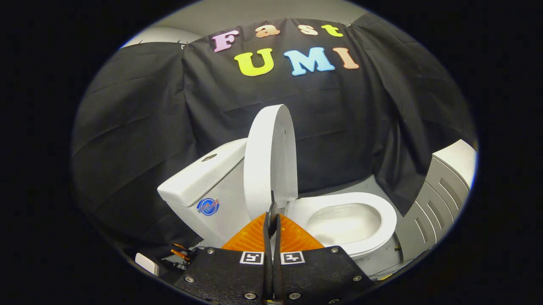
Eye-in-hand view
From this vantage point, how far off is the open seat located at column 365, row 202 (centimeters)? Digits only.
41.1
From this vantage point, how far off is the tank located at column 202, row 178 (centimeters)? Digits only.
23.8
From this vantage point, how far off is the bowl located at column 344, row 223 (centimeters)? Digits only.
44.2
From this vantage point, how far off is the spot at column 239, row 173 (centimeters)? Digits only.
36.8
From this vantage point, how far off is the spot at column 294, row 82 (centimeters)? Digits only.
94.5
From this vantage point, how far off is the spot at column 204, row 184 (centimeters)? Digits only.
23.5
